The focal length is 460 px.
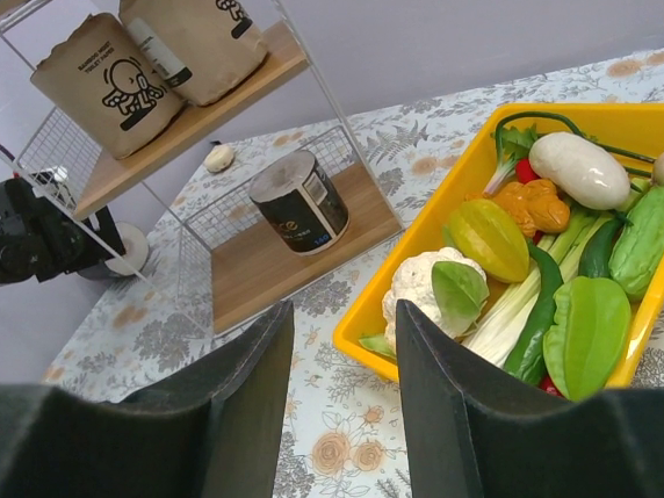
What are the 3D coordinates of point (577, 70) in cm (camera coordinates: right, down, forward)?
(35.3, -25.7, 63.9)

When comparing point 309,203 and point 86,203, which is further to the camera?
point 309,203

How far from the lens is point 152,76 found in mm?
485

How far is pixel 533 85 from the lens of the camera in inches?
26.19

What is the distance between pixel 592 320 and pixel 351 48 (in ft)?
2.104

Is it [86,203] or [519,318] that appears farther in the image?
[86,203]

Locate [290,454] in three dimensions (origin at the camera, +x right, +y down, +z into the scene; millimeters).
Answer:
(-41, 207, 458)

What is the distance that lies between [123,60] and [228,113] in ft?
0.403

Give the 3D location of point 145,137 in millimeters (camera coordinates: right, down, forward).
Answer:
(-200, -120, 495)

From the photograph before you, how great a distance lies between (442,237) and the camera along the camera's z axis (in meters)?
0.515

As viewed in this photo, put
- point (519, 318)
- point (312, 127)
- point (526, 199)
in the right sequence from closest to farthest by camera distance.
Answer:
point (519, 318)
point (526, 199)
point (312, 127)

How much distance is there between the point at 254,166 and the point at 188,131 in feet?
1.562

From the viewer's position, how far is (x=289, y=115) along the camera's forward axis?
96.8 cm

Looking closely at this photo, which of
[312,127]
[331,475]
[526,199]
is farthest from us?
[312,127]

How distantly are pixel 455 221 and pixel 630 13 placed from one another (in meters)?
0.418

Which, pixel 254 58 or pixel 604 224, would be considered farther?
pixel 254 58

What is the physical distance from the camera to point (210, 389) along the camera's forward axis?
77 mm

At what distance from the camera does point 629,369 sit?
299 millimetres

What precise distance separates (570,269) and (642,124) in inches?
7.31

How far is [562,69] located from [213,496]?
762 millimetres

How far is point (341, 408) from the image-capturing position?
464 mm

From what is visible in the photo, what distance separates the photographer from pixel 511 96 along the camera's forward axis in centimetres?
67.2

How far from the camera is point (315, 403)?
485mm
